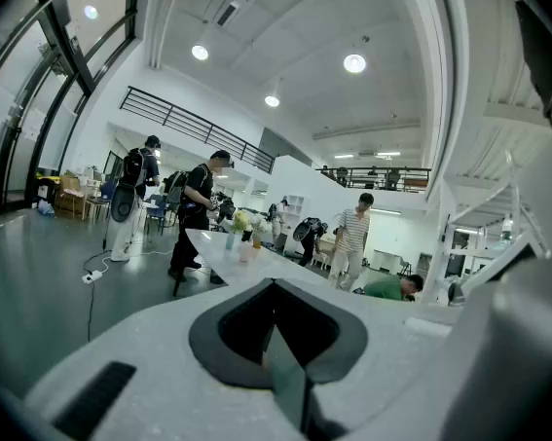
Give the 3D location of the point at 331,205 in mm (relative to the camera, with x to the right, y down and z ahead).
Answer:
(1626, -412, 4142)

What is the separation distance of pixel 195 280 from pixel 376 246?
5438 millimetres

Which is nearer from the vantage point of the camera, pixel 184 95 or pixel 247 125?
pixel 184 95

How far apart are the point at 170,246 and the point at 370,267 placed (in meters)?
5.851

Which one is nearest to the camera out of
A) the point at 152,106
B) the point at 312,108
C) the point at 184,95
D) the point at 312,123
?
the point at 152,106

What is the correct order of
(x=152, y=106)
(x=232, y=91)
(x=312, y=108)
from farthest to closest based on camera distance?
(x=312, y=108)
(x=232, y=91)
(x=152, y=106)

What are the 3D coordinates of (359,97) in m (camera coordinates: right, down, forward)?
(2.846, -4.022, 3.548)

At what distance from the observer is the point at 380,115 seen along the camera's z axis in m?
3.975

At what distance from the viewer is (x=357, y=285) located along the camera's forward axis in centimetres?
301.6

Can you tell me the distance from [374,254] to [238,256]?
531.0 centimetres

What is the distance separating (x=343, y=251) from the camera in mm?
2185

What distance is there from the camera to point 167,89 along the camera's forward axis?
2.911m

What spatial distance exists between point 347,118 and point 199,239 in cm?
671.1

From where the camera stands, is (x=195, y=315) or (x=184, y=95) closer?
(x=195, y=315)

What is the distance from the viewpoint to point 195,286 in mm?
1597

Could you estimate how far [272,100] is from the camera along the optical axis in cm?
429.9

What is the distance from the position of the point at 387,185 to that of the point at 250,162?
5254 millimetres

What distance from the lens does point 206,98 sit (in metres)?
3.823

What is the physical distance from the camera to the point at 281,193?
17.421ft

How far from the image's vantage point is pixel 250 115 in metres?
4.977

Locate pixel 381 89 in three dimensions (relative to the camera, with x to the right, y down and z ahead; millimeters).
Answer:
(3223, -3859, 2843)

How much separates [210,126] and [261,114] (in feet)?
6.996

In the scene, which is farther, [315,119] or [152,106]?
[315,119]
